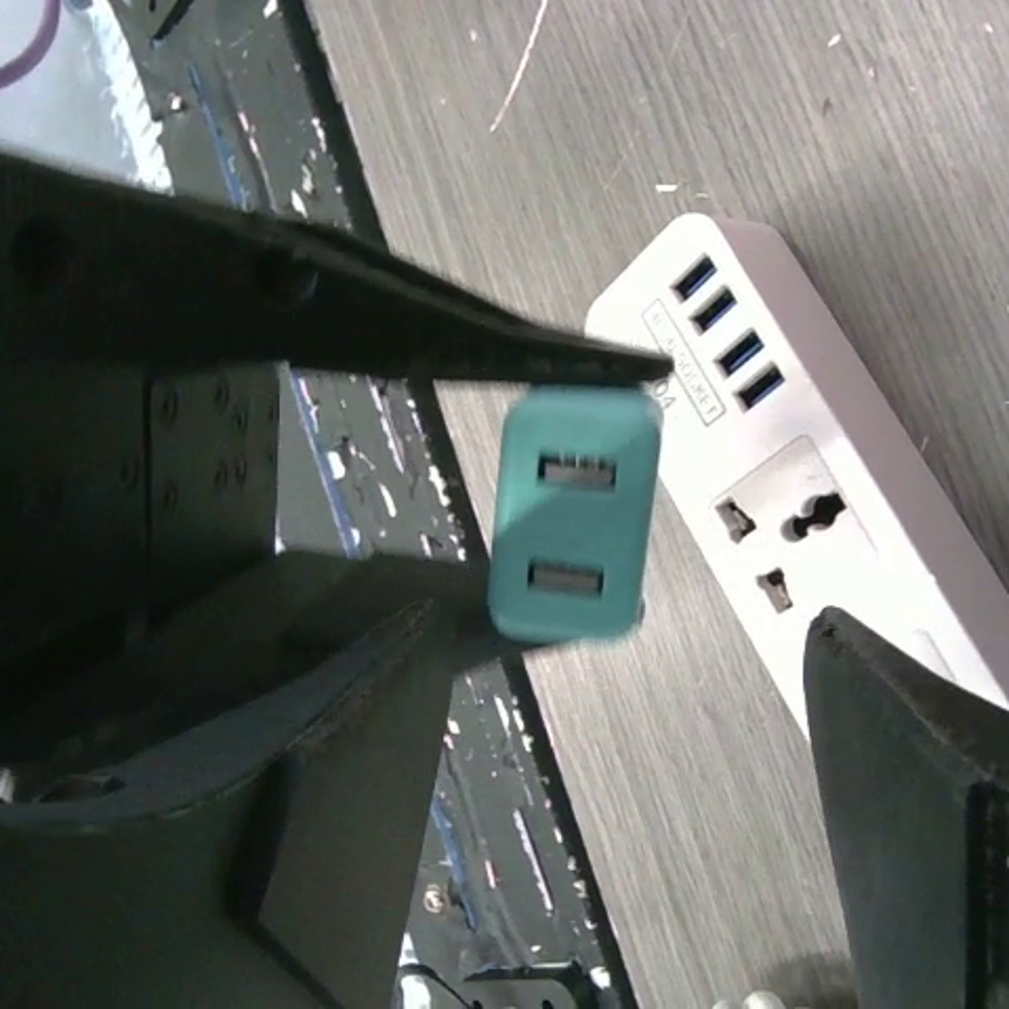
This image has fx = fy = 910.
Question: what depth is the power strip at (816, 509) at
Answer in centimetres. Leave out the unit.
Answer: 20.9

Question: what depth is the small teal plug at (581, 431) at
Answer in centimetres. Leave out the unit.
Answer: 14.5

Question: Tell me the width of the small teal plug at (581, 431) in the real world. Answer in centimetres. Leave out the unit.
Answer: 2.5

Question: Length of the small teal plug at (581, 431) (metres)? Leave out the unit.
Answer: 0.042

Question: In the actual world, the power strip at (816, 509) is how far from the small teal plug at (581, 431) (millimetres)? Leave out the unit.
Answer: 82

